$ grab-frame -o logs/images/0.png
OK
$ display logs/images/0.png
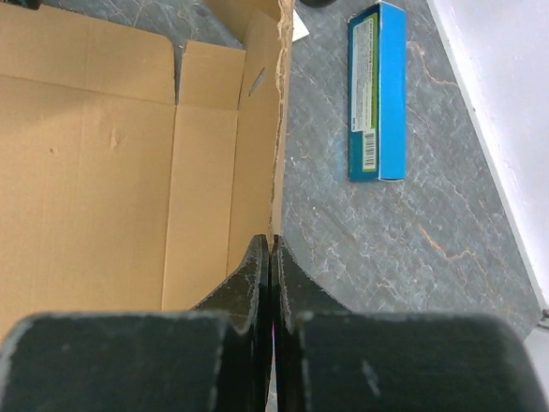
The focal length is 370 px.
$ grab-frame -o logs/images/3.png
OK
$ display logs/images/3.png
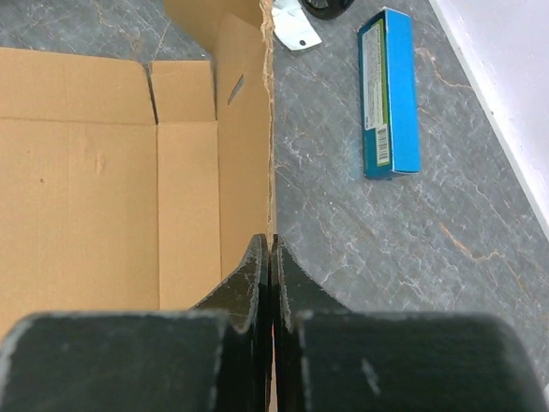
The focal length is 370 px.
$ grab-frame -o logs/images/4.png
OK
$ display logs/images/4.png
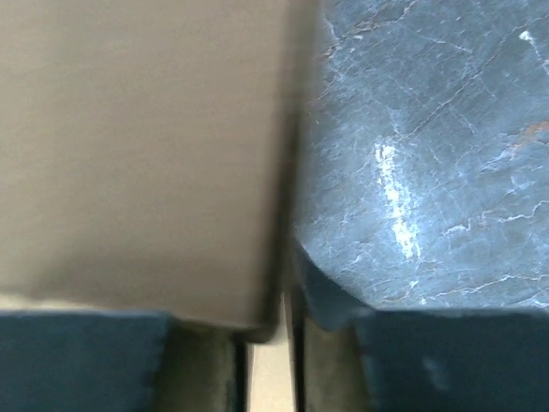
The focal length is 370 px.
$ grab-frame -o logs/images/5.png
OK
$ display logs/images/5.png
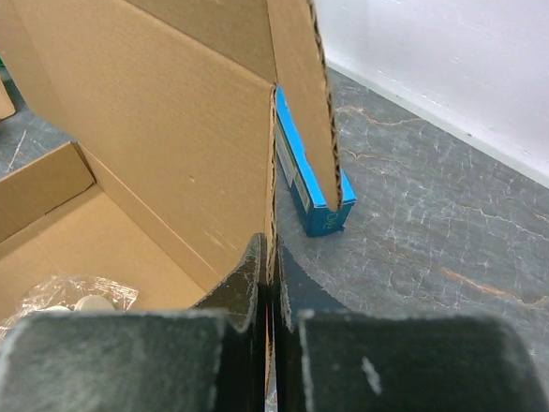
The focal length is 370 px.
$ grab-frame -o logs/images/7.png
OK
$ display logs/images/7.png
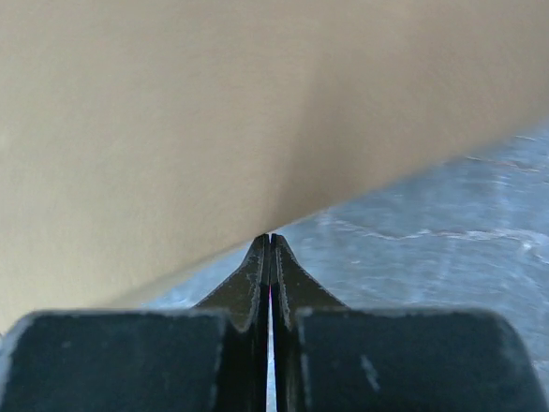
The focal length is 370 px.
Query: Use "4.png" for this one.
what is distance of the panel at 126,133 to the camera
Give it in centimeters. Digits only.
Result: 23.0
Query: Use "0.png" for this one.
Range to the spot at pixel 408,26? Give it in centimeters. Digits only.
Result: 46.3
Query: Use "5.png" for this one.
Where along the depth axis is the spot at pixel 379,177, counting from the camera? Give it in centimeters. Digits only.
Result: 40.0
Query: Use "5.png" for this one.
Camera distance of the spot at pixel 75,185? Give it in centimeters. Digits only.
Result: 37.7
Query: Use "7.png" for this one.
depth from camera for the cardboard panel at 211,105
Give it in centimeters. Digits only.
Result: 16.2
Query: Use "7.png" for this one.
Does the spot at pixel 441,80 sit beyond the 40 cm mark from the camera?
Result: No
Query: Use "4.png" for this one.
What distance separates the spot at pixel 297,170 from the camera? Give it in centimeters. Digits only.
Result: 22.6
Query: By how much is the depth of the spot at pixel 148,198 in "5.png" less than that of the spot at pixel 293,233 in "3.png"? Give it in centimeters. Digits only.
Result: 12.5
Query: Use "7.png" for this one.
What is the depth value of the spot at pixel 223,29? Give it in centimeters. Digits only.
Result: 15.4
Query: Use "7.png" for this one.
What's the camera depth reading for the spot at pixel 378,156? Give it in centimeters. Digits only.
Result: 16.8
